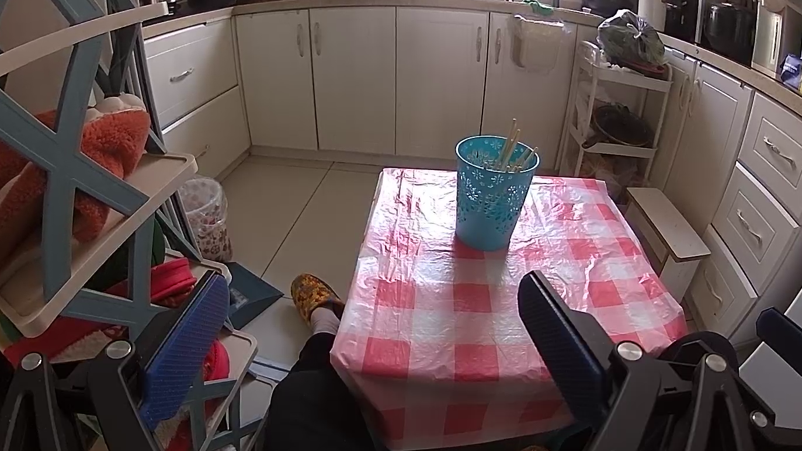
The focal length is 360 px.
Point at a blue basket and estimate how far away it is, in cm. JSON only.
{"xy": [494, 197], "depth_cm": 51.1}
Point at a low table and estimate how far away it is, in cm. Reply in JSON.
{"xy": [491, 337], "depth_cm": 41.6}
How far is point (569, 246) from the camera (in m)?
0.565
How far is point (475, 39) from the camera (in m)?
1.312
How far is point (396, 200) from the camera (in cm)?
69.8
